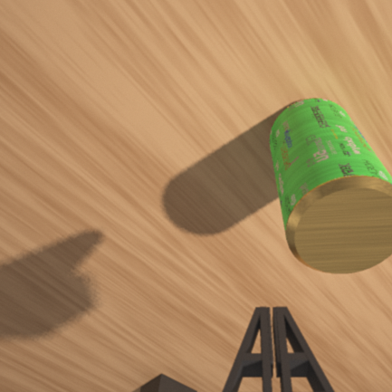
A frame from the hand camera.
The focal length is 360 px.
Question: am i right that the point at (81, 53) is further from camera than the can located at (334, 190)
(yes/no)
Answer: yes

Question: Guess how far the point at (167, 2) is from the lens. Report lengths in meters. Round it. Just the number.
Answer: 0.24

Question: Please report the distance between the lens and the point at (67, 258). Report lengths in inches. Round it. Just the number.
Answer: 15

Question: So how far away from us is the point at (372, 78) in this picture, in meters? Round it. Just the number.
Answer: 0.25

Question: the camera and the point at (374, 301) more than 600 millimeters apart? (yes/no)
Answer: no

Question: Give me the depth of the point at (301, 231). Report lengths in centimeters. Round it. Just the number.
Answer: 18

